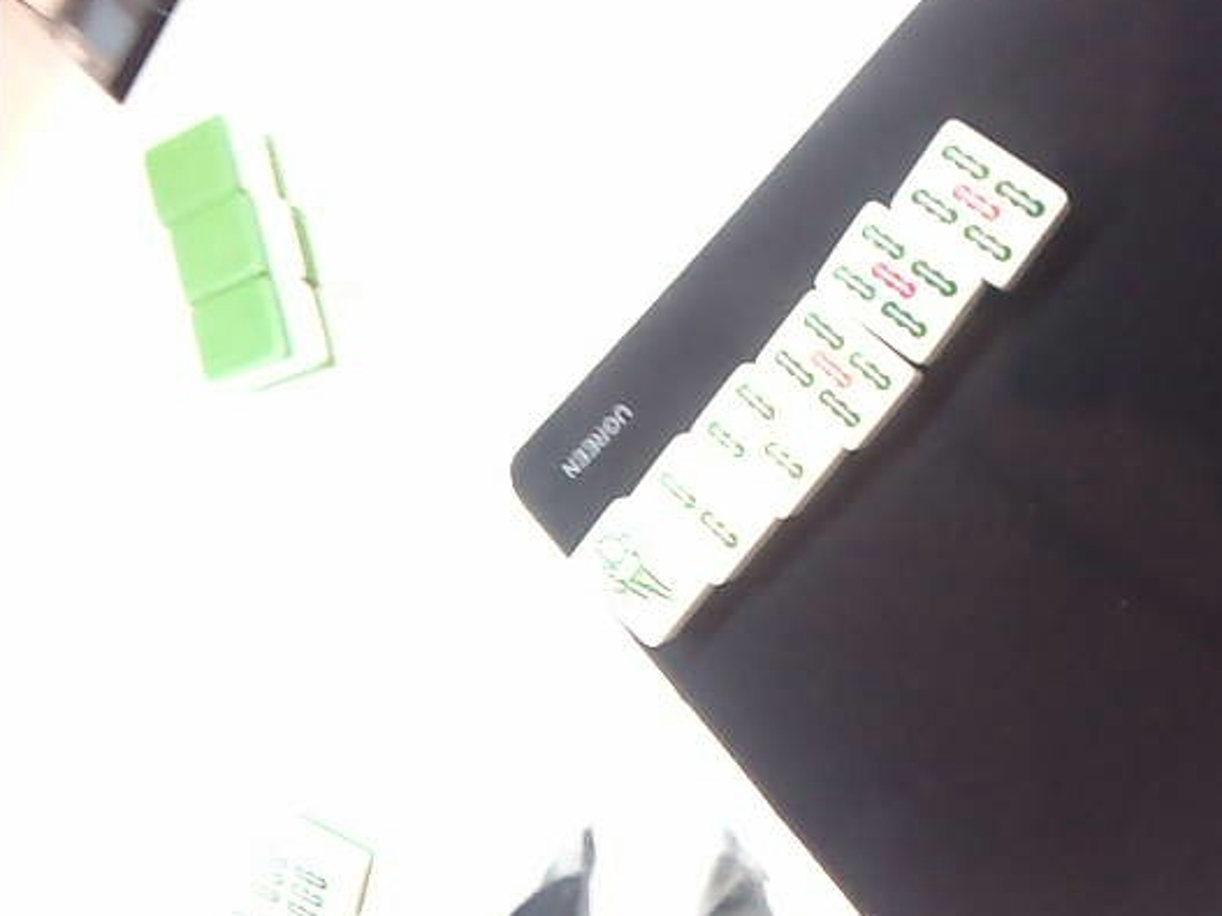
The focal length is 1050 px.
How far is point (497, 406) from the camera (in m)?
0.413
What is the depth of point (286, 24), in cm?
44.2
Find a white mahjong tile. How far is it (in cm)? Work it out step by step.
Pixel: (972, 198)
Endpoints: (916, 162), (1040, 248)
Apparent size = sqrt((1040 - 916)**2 + (248 - 162)**2) = 151 px
Physical size ~ 4.7 cm
Depth = focal length * physical size / apparent size = 1050 * 4.7 / 151 = 32.7 cm
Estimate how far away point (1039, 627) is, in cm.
34.1
